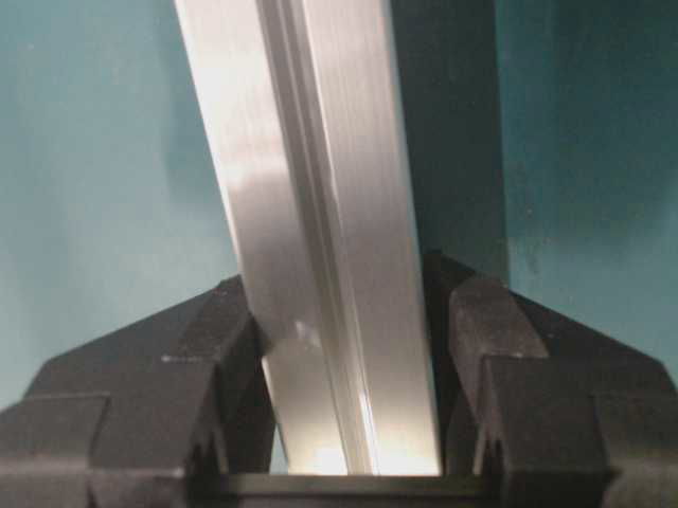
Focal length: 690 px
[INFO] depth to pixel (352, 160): 4 inches.
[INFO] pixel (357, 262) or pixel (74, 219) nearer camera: Pixel (357, 262).
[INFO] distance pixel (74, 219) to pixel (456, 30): 4 inches.
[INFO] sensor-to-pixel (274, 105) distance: 4 inches.
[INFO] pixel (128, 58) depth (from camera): 6 inches.
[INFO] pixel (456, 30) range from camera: 6 inches.
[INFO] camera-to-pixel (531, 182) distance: 6 inches.
